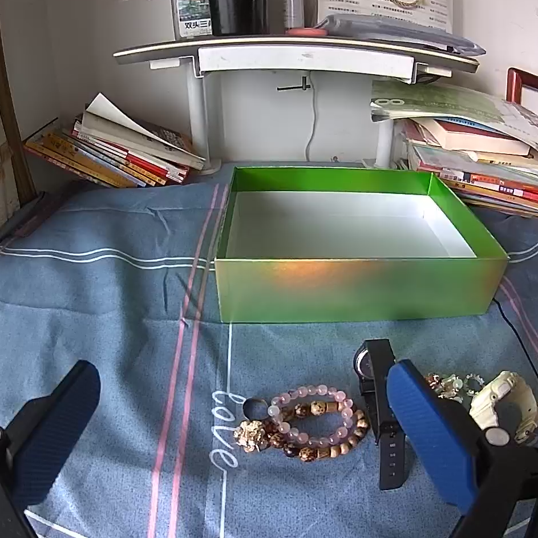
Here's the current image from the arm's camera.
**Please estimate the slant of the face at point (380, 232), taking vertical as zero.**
88°.

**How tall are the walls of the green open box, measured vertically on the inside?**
70 mm.

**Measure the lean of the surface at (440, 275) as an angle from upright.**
1°.

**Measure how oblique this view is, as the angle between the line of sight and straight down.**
53°.

